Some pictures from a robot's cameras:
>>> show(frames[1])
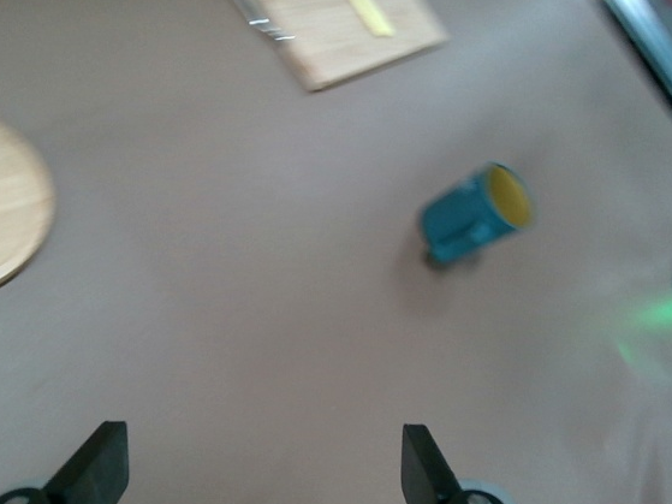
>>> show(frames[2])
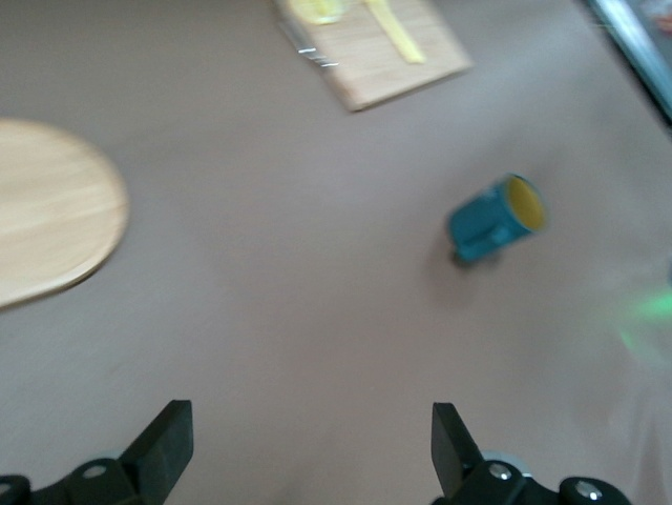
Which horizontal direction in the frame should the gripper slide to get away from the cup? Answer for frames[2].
Left.
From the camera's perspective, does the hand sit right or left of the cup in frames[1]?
Left.
